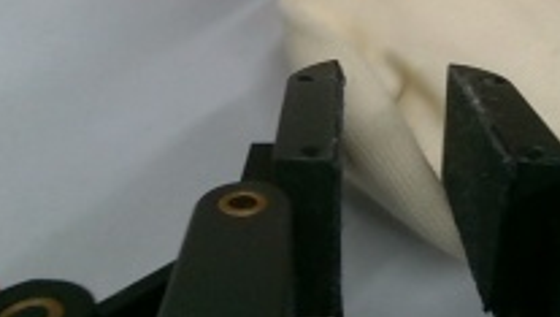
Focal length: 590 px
How far is the surface at column 477, row 310 from where the picture was taken?
A) 3.7 centimeters
B) 7.7 centimeters
C) 5.3 centimeters
D) 11.0 centimeters
D

Less than 20 centimeters from the camera: is that where the surface at column 493, row 69 is?
A) Yes
B) No
A

I need the actual distance from the surface at column 477, row 310 to the surface at column 304, row 125, not the on-screen one.
A) 11.4 centimeters
B) 5.6 centimeters
C) 2.7 centimeters
B

What's the length of the vector from the surface at column 420, row 166 to the surface at column 431, row 180? Give it in cm.
0.3 centimeters

Depth of the surface at column 436, row 215 from the viewer?
A) 9.6 centimeters
B) 5.0 centimeters
A

How far into the scene is the surface at column 304, row 125, counting from the camera?
A) 5.2 centimeters
B) 8.0 centimeters
B

distance from camera to the surface at column 420, row 166?
A) 36.7 centimeters
B) 9.6 centimeters
C) 4.9 centimeters
D) 18.8 centimeters
B

distance the surface at column 493, row 69 and the surface at column 436, row 215
A) 5.9 centimeters
B) 13.1 centimeters
C) 4.0 centimeters
D) 8.8 centimeters
C

